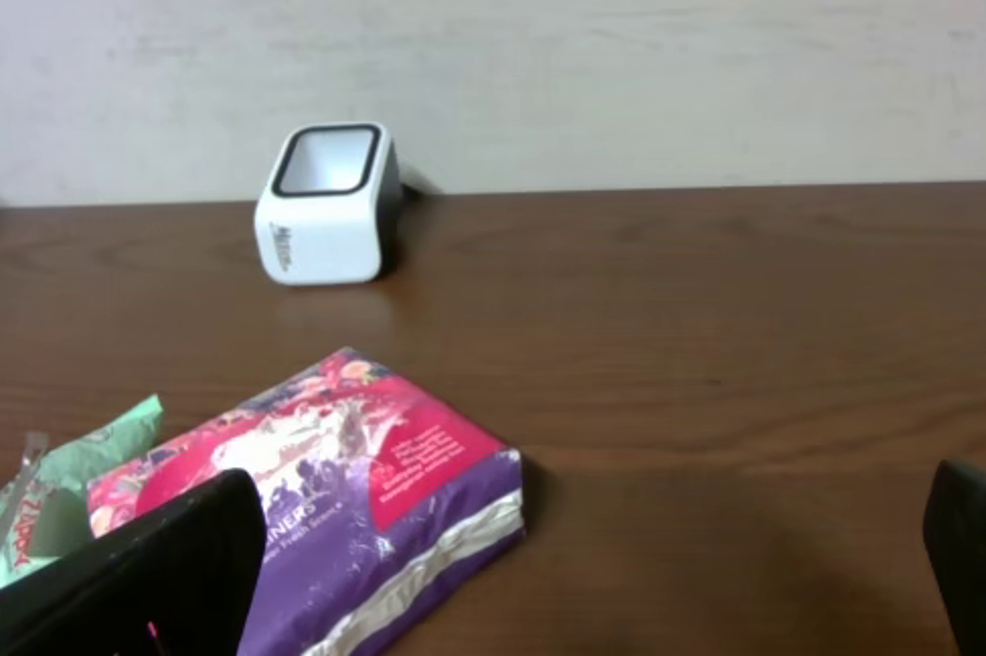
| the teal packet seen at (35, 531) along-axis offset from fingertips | 11 centimeters |
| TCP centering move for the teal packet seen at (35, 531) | 21 centimeters left, 11 centimeters down |
